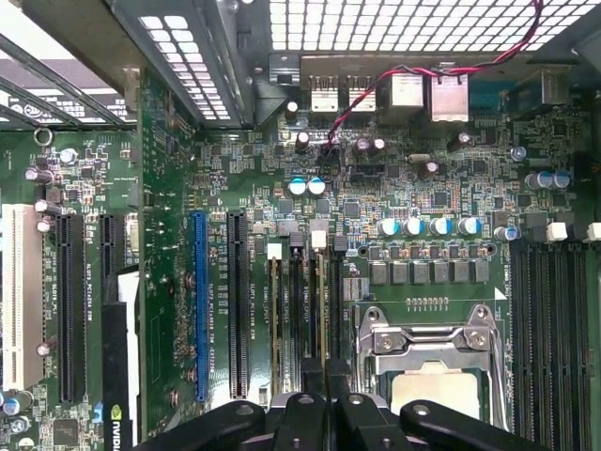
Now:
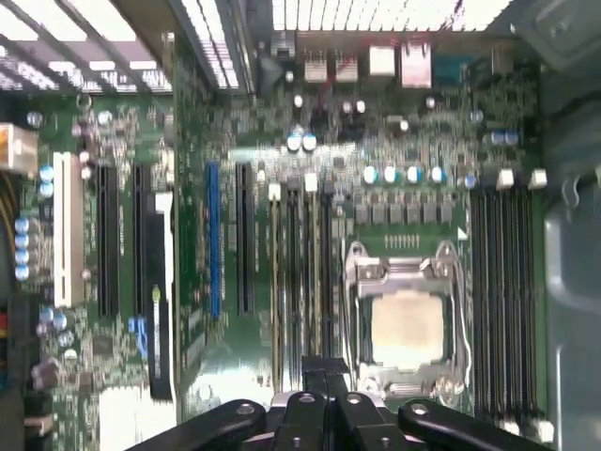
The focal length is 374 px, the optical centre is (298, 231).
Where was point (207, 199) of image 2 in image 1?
[190, 262]
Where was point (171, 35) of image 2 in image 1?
[135, 70]
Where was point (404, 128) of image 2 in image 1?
[431, 169]
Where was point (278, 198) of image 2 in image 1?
[278, 257]
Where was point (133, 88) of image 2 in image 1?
[102, 121]
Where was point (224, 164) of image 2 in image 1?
[214, 212]
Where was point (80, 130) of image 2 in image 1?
[36, 173]
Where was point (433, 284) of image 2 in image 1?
[466, 356]
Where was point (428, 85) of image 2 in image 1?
[464, 119]
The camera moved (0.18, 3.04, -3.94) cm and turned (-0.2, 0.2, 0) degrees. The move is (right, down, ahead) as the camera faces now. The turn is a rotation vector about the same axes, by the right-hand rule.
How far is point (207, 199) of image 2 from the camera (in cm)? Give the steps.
In image 1: (190, 262)
Lens distortion: small
Without the rotation = (190, 262) rotated by (0.2, -0.2, 0) degrees = (189, 261)
Shift in y = 261 - 199 = 62 px
Pixels from centre = 261 - 231 = 30 px
Depth = (focal length * move down - pixels from centre * move ahead) / shift = (374 * 3.04 - 30 * (-3.94)) / 62 = (1136.96 - (-118.2)) / 62 = 1255.16 / 62 = 20.2 cm
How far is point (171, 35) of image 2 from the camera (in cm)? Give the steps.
In image 1: (135, 70)
Lens distortion: small
Without the rotation = (135, 70) rotated by (0.2, -0.2, 0) degrees = (133, 68)
Shift in x = 133 - 171 = -38 px
Pixels from centre = 133 - 298 = -165 px
Depth = (focal length * move right - pixels from centre * move ahead) / shift = (374 * 0.18 - (-165) * (-3.94)) / (-38) = (67.32 - 650.1) / (-38) = -582.78 / (-38) = 15.3 cm
